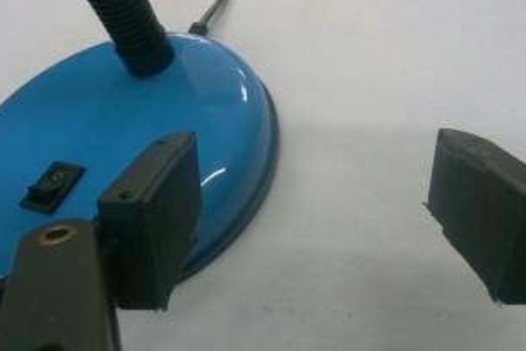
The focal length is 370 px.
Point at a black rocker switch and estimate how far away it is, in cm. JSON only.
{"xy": [52, 185], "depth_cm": 13.7}
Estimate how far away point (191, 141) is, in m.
0.095
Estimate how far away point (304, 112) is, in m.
0.180
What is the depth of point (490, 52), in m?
0.188
